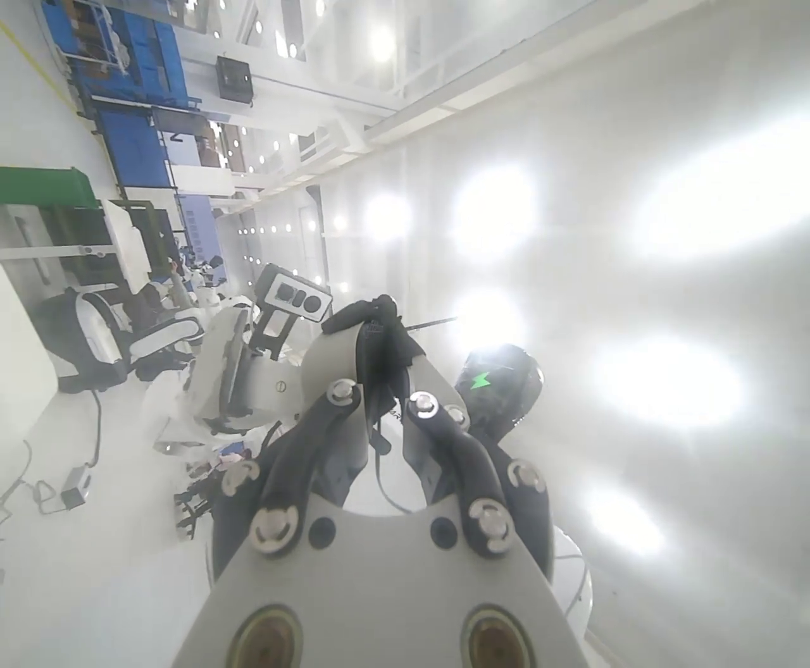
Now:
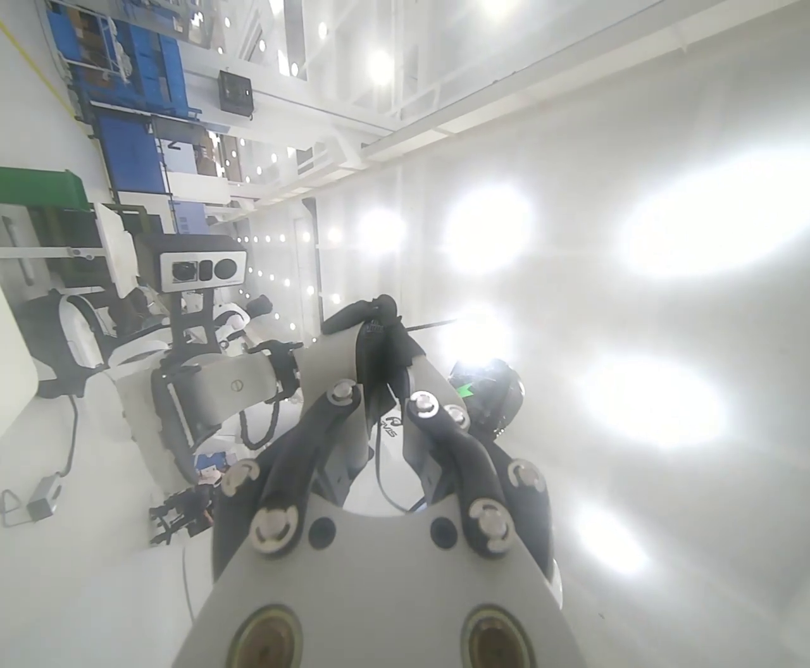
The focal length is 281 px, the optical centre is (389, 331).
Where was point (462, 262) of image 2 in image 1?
[471, 246]
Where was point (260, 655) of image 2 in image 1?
on the gripper
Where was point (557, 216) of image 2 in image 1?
[570, 194]
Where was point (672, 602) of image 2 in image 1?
[687, 581]
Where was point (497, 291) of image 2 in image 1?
[507, 275]
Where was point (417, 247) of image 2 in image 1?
[425, 232]
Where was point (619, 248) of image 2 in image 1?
[636, 226]
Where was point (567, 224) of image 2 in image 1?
[581, 202]
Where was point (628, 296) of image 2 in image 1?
[646, 276]
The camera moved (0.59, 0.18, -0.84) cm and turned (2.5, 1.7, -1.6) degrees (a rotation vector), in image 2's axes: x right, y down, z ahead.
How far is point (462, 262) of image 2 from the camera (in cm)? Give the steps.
In image 1: (471, 246)
Lens distortion: small
With the camera's turn undone = (471, 246) rotated by (-2.5, -1.7, 1.6) degrees = (463, 262)
Disparity in x = 463 - 462 = 1 px, too small to triangulate
Estimated depth: about 281.2 cm
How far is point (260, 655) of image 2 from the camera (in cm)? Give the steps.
In image 1: it moves with the camera, so can't triangulate
Estimated depth: about 4.7 cm
